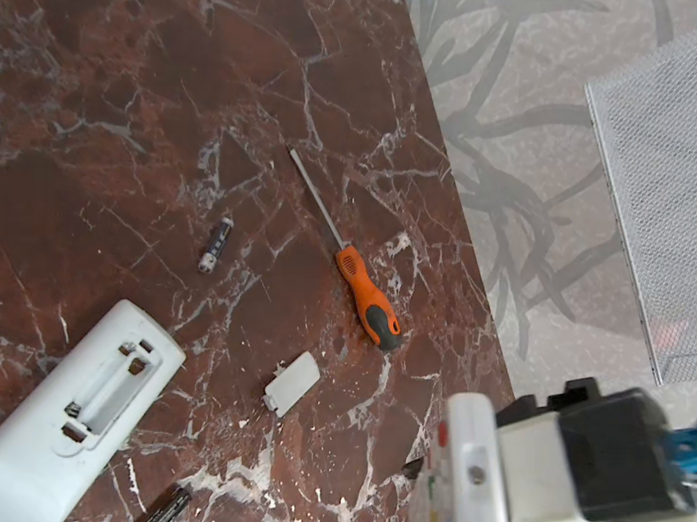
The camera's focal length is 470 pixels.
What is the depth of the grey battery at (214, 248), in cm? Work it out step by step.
Real size ≈ 4.4 cm
Opposite edges: (204, 272), (228, 217)
Size in the image = √((228 − 204)² + (272 − 217)²) = 60 px
Depth = focal length × real size ÷ size in the image = 470 × 4.4 ÷ 60 = 34.5 cm
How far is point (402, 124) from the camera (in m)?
0.579
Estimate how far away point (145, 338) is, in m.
0.270
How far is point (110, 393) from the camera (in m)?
0.261
